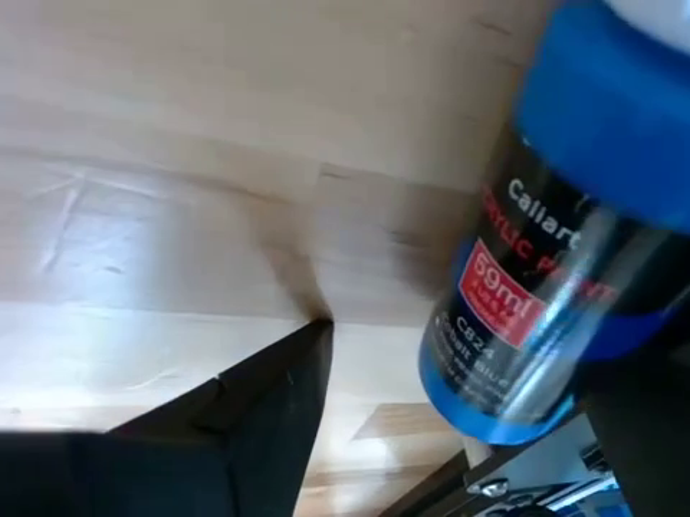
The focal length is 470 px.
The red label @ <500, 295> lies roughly 3.8 centimeters from the fingertips.
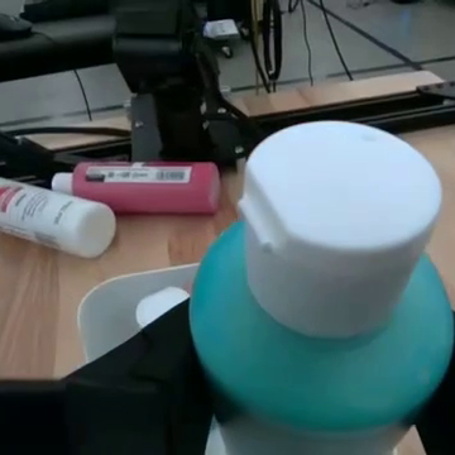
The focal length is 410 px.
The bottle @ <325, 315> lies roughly 5.0 centimeters from the fingertips.
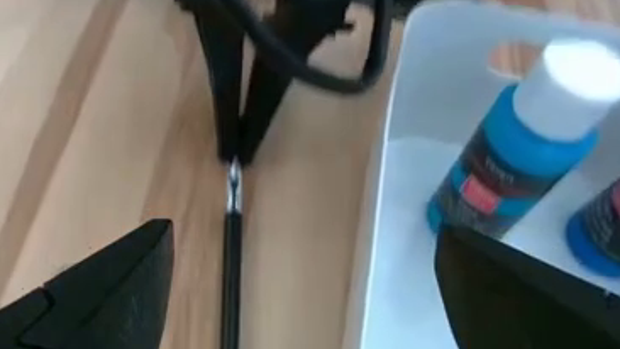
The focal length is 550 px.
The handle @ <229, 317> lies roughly 11.6 centimeters from the fingertips.
